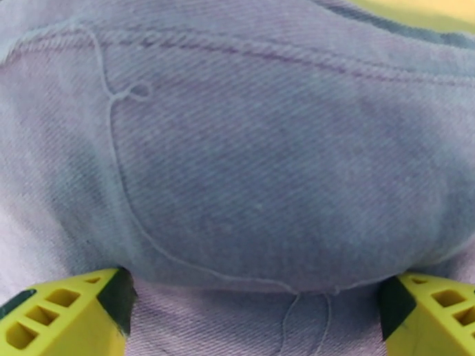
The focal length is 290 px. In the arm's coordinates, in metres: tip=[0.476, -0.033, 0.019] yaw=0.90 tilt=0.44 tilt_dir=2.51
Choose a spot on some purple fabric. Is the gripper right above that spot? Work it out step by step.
Purple fabric: at (232, 136)
Spot straight below the gripper: (265, 285)
Offset right in the image ≈ -0.011 m
Offset up in the image ≈ 0.053 m
Image right, in the arm's axes = (cos(yaw), sin(yaw)) = (cos(0.90), sin(0.90)) = (0.622, 0.783)
Image up, in the arm's axes = (-sin(yaw), cos(yaw)) = (-0.783, 0.622)
Move = offset right × image right + offset up × image up = -0.011 × (0.622, 0.783) + 0.053 × (-0.783, 0.622) = (-0.048, 0.024) m
Target = tip + move = (0.476, -0.033) + (-0.048, 0.024) = (0.428, -0.009) m
Length of the move = √((-0.048)² + 0.024²) = 0.054 m
Lined up (within 0.02 m)? 0.054 ≥ 0.02, so no
